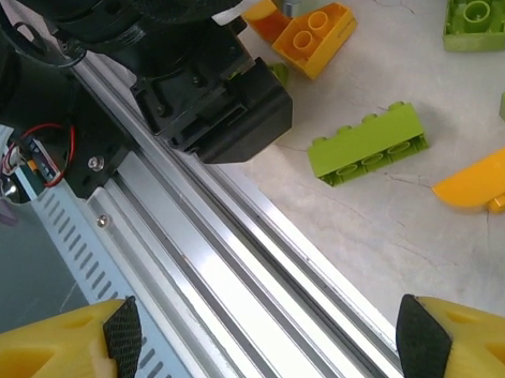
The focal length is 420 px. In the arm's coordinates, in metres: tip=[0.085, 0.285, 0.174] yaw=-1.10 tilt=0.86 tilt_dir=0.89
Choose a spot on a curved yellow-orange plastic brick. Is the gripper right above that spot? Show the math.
Curved yellow-orange plastic brick: pixel (484, 185)
Going straight down, the gripper lands at: (392, 302)
Gap right in the picture ≈ 0.053 m
Gap up in the picture ≈ 0.054 m
Picture right, in the arm's axes = (cos(yaw), sin(yaw)) = (cos(-1.10), sin(-1.10)) = (0.454, -0.891)
Picture up, in the arm's axes = (-sin(yaw), cos(yaw)) = (0.891, 0.454)
Move = gap right × picture right + gap up × picture up = 0.053 × (0.454, -0.891) + 0.054 × (0.891, 0.454) = (0.072, -0.023) m
Target = tip + move = (0.085, 0.285) + (0.072, -0.023) = (0.157, 0.262) m
Distance to move = √(0.072² + (-0.023)²) = 0.076 m
Lined up (within 0.02 m)? 0.076 ≥ 0.02, so no
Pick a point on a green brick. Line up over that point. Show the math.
Green brick: pixel (390, 137)
Going straight down, the gripper lands at: (392, 302)
Gap right in the picture ≈ 0.013 m
Gap up in the picture ≈ 0.085 m
Picture right, in the arm's axes = (cos(yaw), sin(yaw)) = (cos(-1.10), sin(-1.10)) = (0.454, -0.891)
Picture up, in the arm's axes = (-sin(yaw), cos(yaw)) = (0.891, 0.454)
Move = gap right × picture right + gap up × picture up = 0.013 × (0.454, -0.891) + 0.085 × (0.891, 0.454) = (0.082, 0.027) m
Target = tip + move = (0.085, 0.285) + (0.082, 0.027) = (0.167, 0.312) m
Distance to move = √(0.082² + 0.027²) = 0.086 m
Already lined up (within 0.02 m)? 0.086 ≥ 0.02, so no
